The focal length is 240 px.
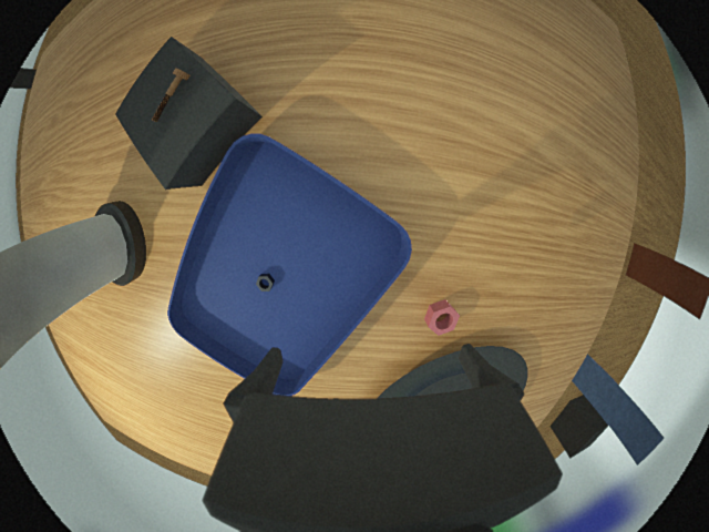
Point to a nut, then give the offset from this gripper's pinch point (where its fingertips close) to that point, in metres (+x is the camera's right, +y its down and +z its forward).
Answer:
(445, 321), offset (0.071, -0.002, 0.072)

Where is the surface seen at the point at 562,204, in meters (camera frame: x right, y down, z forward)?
(0.206, -0.061, 0.171)

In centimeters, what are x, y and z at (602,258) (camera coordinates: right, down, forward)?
(31.5, -0.9, 19.1)

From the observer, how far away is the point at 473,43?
0.125 m

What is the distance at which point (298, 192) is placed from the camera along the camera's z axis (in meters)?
0.166

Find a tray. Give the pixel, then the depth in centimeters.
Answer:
(290, 244), 17.9 centimeters

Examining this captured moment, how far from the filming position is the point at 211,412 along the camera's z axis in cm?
25.9

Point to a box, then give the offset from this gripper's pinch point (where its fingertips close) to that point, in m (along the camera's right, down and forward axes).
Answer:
(185, 118), offset (-0.115, -0.144, -0.027)

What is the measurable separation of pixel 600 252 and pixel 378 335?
0.298m

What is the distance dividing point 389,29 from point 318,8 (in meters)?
0.063

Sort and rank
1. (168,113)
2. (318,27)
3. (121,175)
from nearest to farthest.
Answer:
1. (168,113)
2. (318,27)
3. (121,175)

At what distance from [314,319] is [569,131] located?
0.314 meters

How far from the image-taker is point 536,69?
127 mm

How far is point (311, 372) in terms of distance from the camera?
0.647 feet

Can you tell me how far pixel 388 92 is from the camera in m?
0.145

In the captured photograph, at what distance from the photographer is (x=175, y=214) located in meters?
0.170

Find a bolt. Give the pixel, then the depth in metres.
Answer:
[171, 92], 0.091 metres

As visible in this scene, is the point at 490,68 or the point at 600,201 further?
the point at 600,201

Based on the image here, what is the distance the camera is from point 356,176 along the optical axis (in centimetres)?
16.7

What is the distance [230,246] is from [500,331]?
0.270 meters

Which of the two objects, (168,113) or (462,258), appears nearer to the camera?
(168,113)
